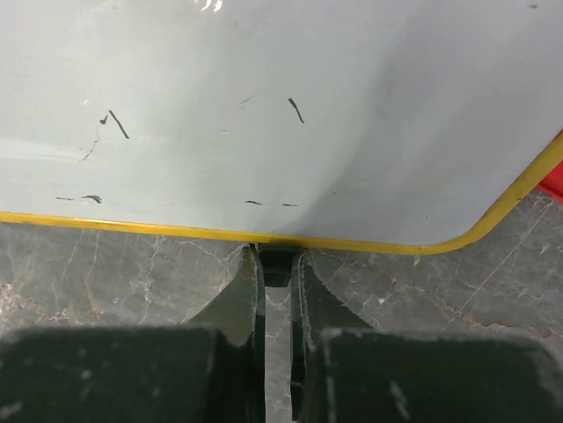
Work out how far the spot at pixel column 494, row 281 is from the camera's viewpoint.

Maybe 17.1 centimetres.

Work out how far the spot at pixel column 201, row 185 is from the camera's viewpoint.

Maybe 13.1 centimetres.

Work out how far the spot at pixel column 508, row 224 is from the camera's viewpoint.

Maybe 16.5 centimetres.

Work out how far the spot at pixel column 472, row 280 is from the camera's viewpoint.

Maybe 17.1 centimetres.

